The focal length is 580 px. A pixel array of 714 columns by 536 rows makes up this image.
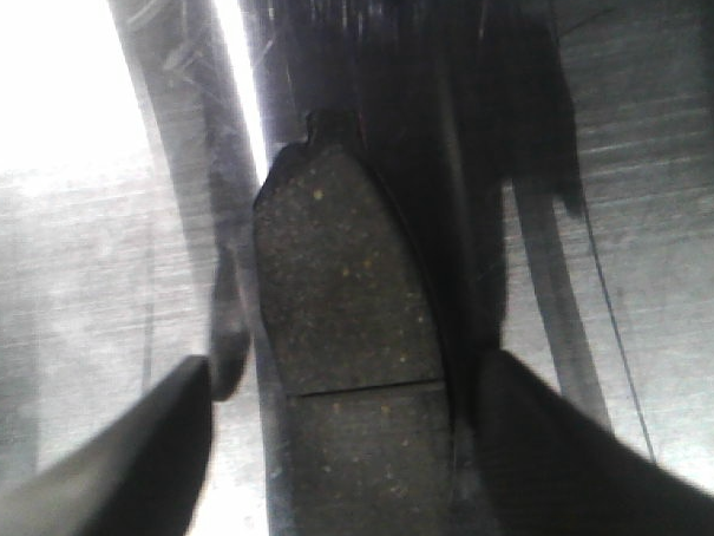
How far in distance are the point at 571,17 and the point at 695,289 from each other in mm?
63

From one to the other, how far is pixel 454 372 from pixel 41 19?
11.7 cm

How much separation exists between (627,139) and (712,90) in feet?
0.063

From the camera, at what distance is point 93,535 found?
0.065m

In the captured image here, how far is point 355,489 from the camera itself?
0.402 ft

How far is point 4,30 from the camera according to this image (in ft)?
0.401

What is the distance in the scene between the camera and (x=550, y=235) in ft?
0.409

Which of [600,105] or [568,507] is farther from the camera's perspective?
[600,105]

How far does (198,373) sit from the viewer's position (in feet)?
0.363

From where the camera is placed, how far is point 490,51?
4.62 inches

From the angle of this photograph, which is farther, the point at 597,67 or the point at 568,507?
the point at 597,67

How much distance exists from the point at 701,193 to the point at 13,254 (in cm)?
15.1

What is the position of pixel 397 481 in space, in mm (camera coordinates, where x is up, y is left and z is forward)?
(-43, -8, 121)

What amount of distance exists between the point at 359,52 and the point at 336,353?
0.202 ft

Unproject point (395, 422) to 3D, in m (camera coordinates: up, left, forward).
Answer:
(-0.031, -0.008, 0.118)

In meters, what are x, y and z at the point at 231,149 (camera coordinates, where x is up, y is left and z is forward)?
(0.025, 0.027, 0.124)

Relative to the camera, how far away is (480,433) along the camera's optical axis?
11.7 cm

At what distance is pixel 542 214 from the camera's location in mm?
124

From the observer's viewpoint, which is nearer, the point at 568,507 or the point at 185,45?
the point at 568,507

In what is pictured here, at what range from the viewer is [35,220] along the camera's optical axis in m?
0.130

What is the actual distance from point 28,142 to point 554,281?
11.8cm
